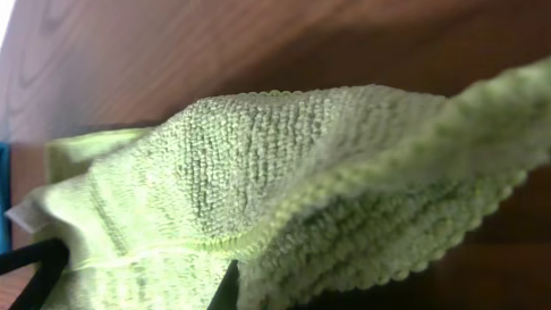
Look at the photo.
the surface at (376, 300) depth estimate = 8.9 cm.
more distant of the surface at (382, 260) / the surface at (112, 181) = The surface at (112, 181).
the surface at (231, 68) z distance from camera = 12.5 cm.
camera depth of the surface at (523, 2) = 6.7 cm.
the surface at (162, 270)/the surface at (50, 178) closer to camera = The surface at (162, 270).
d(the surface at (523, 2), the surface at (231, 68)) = 8.3 cm.
